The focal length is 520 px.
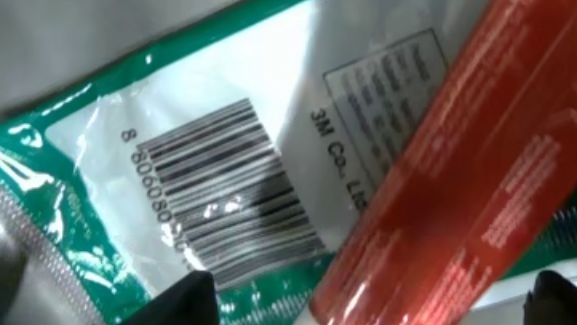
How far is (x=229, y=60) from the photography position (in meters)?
0.101

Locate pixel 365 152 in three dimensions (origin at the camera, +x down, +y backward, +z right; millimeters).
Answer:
(-2, -98, 15)

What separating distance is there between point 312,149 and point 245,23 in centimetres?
2.7

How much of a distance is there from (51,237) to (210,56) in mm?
63

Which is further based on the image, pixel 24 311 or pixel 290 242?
pixel 24 311

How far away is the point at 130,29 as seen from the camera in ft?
0.350

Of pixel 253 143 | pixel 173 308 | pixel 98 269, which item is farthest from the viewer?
pixel 98 269

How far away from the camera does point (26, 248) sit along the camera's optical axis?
138 mm

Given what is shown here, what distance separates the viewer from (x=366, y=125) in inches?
3.77

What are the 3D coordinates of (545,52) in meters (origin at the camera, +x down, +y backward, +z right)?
(-0.017, -0.073, 0.039)

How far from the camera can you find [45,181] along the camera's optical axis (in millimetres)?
126

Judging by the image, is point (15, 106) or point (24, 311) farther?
point (24, 311)

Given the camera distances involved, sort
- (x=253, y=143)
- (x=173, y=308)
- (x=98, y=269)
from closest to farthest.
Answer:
(x=173, y=308)
(x=253, y=143)
(x=98, y=269)

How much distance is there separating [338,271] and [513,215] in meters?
0.036

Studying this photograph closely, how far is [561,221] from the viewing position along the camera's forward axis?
9.4cm

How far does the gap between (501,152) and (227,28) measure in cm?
5.5

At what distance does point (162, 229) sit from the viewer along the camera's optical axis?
12.1 centimetres

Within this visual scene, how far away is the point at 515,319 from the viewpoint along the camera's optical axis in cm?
10.8

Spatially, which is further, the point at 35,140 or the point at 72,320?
the point at 72,320

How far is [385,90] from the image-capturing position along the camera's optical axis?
93mm

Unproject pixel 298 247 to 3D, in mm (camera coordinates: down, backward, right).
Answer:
(18, -112, 3)

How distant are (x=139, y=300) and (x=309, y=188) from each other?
5.5cm

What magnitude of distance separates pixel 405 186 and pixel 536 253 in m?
0.033
